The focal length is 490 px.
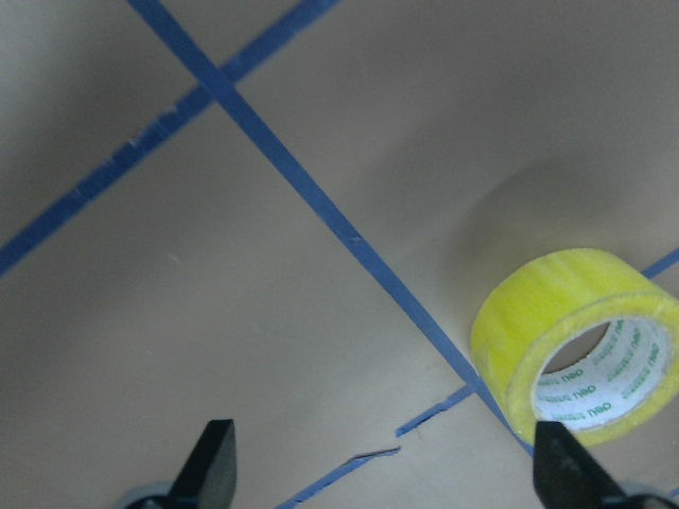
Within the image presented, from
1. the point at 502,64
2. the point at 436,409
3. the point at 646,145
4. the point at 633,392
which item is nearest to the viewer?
the point at 502,64

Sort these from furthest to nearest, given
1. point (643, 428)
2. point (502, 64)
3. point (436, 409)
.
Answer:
point (643, 428), point (436, 409), point (502, 64)

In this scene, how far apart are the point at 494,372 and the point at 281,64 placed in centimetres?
18.9

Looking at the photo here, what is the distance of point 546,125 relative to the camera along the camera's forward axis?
0.247 meters

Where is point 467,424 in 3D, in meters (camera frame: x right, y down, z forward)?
(0.085, 0.115, 0.337)

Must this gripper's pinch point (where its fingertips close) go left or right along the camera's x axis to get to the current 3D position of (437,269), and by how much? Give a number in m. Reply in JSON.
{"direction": "right", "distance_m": 0.041}

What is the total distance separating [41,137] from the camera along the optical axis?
0.211 meters

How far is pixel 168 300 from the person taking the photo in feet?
0.840

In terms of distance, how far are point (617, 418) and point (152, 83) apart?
11.88 inches

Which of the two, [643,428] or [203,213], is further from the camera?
[643,428]

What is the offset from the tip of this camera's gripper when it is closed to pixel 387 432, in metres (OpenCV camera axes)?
(0.018, 0.059, 0.167)

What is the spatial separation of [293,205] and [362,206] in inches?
1.38

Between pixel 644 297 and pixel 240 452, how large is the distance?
0.812ft

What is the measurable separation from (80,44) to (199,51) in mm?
47

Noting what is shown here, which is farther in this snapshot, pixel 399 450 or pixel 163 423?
pixel 399 450

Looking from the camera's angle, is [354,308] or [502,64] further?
[354,308]

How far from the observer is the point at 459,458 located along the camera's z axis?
1.154 ft

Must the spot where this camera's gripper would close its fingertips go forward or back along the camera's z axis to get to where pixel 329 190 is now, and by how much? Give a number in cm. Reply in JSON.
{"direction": "forward", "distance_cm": 8.3}

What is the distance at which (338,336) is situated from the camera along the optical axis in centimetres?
28.5

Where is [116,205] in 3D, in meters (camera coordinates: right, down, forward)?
(-0.105, -0.024, 0.229)

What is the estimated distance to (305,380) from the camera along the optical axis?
11.63 inches

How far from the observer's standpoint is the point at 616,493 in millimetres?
110

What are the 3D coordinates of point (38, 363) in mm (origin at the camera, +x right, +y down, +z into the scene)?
(-161, 57, 260)

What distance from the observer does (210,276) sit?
254mm

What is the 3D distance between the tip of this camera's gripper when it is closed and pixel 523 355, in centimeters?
11.5

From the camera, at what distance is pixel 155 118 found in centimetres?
21.5

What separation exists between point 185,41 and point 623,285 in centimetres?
23.2
